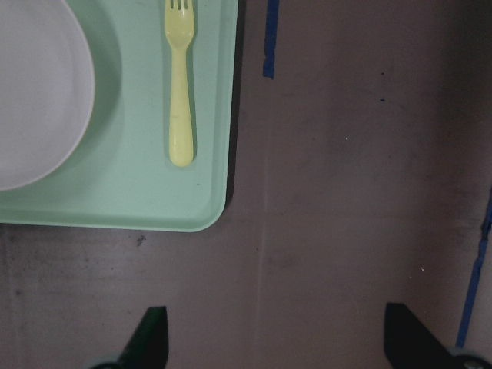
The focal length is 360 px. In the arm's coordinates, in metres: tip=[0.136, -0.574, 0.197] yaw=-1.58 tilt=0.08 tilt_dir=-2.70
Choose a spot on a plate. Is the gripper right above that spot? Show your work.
Plate: at (47, 69)
Going straight down, the gripper lands at: (253, 212)
Gap right in the image ≈ -0.179 m
Gap up in the image ≈ 0.135 m
Image right, in the arm's axes = (cos(yaw), sin(yaw)) = (cos(-1.58), sin(-1.58)) = (-0.009, -1.000)
Image up, in the arm's axes = (-sin(yaw), cos(yaw)) = (1.000, -0.009)
Move = gap right × image right + gap up × image up = -0.179 × (-0.009, -1.000) + 0.135 × (1.000, -0.009) = (0.137, 0.178) m
Goal = tip + move = (0.136, -0.574) + (0.137, 0.178) = (0.273, -0.396) m
Length of the move = √(0.137² + 0.178²) = 0.225 m
Lined up (within 0.02 m)? 0.225 ≥ 0.02, so no
